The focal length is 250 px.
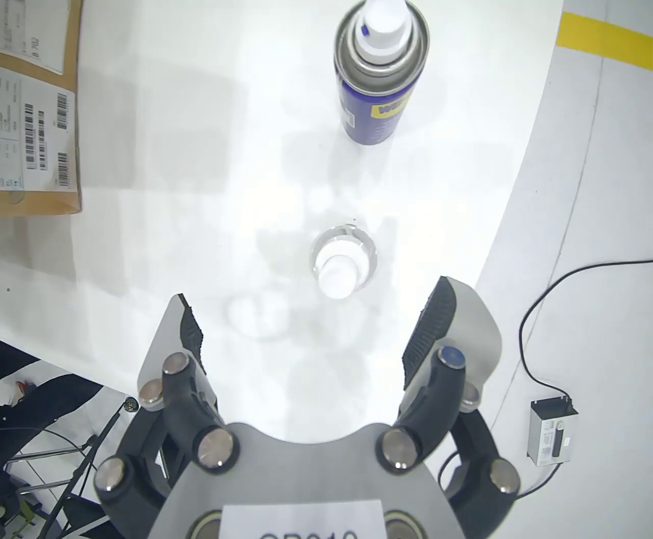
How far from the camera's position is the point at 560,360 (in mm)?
741

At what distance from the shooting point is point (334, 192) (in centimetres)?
20.8

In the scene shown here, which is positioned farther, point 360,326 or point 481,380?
point 360,326

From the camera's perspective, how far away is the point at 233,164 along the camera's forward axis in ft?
0.707

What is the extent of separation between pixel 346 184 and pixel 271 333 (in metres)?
0.164

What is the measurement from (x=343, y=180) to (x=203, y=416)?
0.185 m

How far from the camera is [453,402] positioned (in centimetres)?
6.7

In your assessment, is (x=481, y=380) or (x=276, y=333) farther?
(x=276, y=333)

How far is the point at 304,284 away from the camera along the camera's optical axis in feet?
0.773

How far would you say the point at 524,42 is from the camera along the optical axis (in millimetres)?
156

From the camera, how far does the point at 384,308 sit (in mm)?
227

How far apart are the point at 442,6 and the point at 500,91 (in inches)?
2.93

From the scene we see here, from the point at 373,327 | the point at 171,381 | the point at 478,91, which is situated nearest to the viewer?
the point at 171,381

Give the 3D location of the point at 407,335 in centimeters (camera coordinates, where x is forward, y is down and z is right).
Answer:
(22.9, 6.5, 8.2)

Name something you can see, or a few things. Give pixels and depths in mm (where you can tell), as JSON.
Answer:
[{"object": "white cap", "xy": [343, 266]}, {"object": "grey adapter", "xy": [551, 431]}, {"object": "spray can", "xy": [380, 76], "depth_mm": 104}]

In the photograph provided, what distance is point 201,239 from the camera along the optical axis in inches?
9.52

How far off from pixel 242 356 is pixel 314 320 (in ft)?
0.310

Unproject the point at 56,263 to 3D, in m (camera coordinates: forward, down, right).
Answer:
(0.285, -0.005, -0.322)
